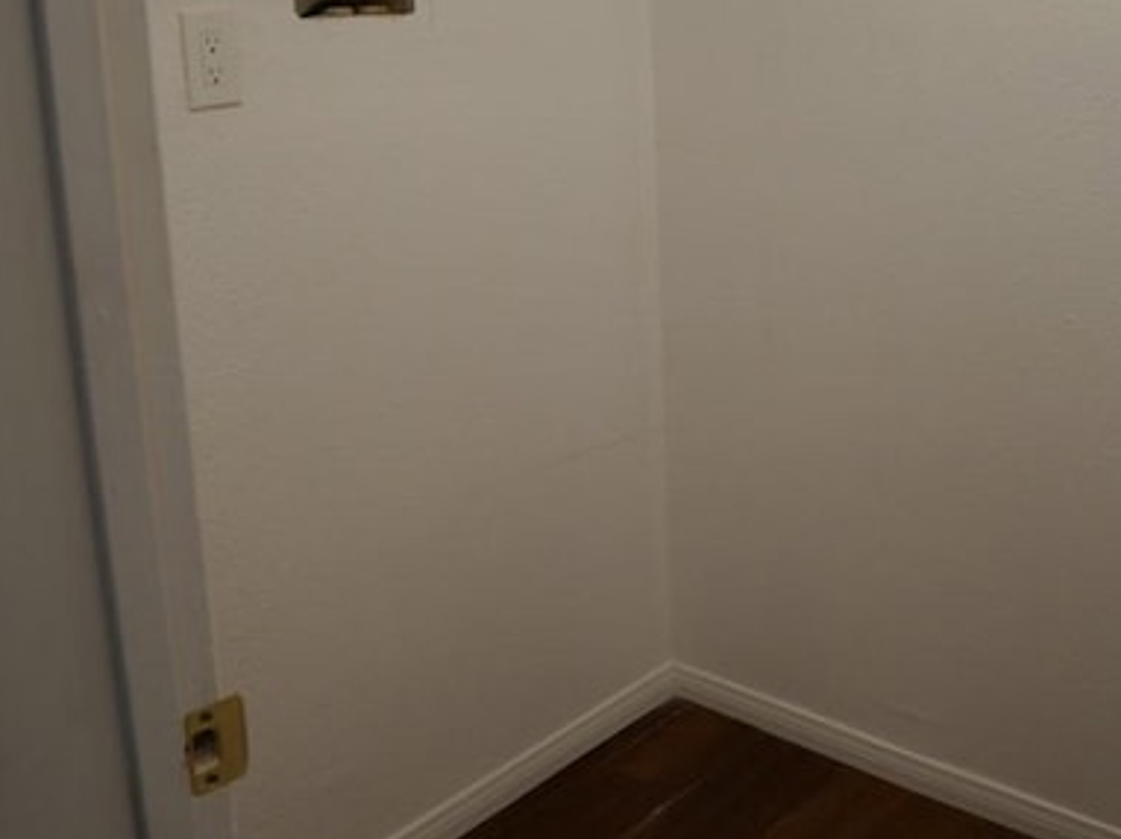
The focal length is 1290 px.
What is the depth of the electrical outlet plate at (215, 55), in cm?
177.9
